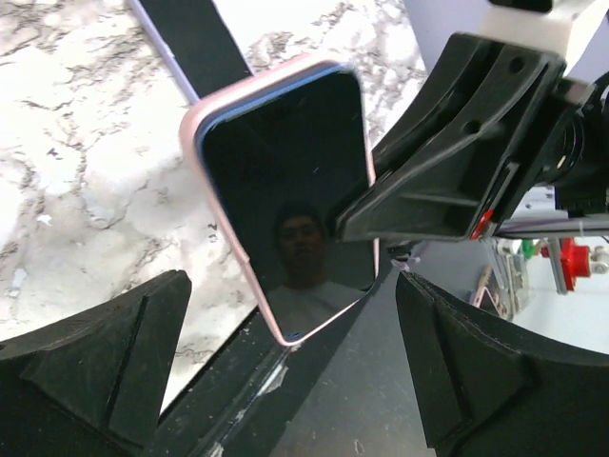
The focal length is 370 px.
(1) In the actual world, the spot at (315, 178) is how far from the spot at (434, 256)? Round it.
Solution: About 54cm
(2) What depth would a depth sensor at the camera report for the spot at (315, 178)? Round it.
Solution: About 16cm
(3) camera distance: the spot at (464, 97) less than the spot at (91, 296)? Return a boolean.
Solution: True
